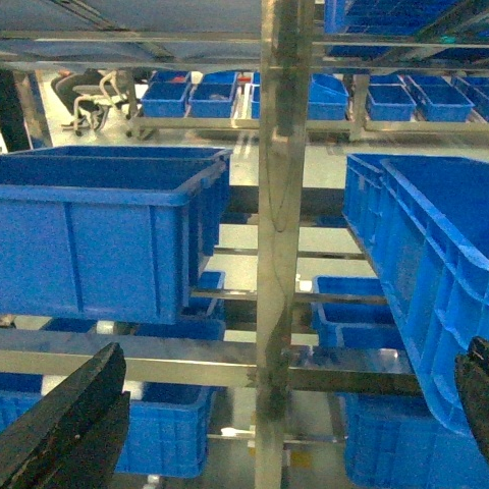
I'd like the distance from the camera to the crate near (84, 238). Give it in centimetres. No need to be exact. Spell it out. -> forty-eight centimetres
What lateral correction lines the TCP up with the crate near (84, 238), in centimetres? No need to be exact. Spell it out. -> left by twenty-one centimetres
